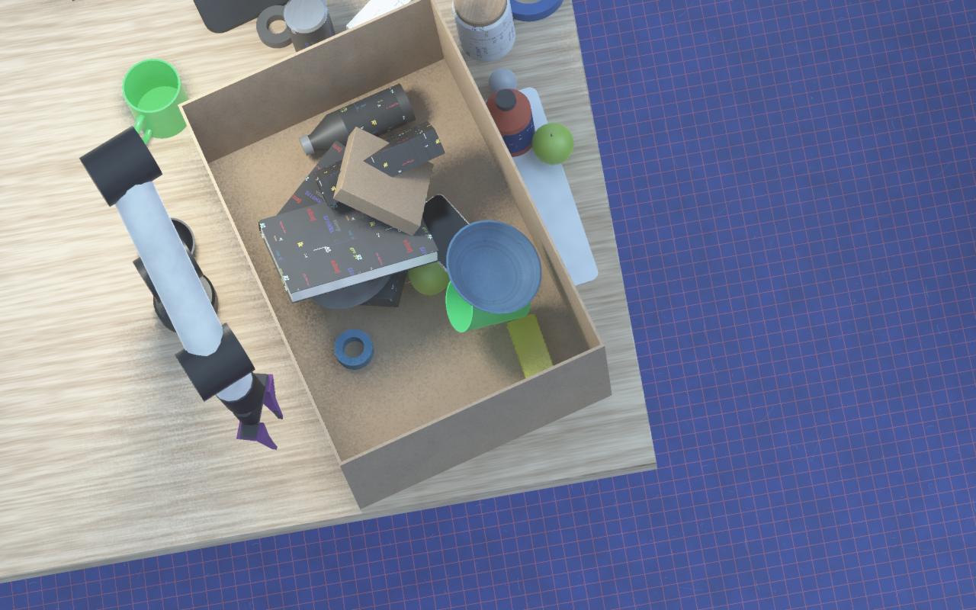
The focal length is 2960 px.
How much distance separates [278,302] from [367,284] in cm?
15.3

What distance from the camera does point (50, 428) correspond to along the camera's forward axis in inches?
170.96

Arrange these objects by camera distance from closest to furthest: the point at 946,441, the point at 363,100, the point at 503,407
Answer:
the point at 503,407, the point at 363,100, the point at 946,441

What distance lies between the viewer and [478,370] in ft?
14.151

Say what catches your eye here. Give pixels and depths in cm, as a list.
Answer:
- book (339, 248): 423.7 cm
- mug (155, 98): 450.4 cm

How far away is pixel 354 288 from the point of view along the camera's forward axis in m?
4.312

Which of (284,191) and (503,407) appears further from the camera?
(284,191)

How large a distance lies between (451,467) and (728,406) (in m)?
0.983

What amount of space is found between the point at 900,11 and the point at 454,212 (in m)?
1.350

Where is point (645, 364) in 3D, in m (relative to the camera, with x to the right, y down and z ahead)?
(0.275, 0.105, 5.167)

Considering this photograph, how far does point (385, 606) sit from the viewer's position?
506.0cm

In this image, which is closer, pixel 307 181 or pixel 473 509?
pixel 307 181

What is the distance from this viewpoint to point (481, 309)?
4168 mm

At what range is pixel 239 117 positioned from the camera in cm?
436.8

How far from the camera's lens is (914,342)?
5139 mm

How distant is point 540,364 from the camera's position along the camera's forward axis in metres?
4.282

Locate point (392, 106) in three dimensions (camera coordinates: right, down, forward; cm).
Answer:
(-14.2, -29.6, 440.2)

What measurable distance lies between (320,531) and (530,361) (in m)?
0.953
